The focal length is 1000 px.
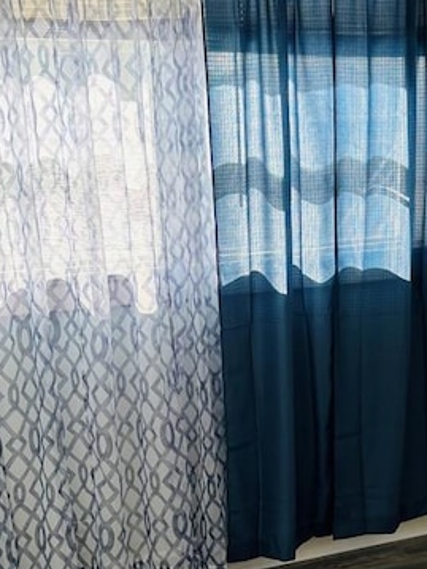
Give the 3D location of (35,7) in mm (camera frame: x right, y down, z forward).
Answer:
(-526, -816, 3183)

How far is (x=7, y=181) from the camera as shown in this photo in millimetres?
3175

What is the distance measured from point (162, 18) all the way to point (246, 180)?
0.56 metres

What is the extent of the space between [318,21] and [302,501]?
1688mm

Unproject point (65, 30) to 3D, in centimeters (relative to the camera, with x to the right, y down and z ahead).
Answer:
(-44, -76, 321)

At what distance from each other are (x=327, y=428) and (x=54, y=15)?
1.66 m

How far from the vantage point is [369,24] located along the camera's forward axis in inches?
140

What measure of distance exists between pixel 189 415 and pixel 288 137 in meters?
1.00

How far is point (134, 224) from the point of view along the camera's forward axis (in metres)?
3.34

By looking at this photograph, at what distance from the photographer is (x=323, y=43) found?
3.49 meters

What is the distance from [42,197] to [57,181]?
0.23 feet

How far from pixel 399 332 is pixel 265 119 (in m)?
0.91

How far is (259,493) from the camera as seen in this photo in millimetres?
3573

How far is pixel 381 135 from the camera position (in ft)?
11.8

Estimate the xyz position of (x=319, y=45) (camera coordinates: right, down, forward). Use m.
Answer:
(0.36, -0.79, 3.49)

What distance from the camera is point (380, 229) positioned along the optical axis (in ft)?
11.9

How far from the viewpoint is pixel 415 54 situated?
363 centimetres

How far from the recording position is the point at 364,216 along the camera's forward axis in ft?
11.8
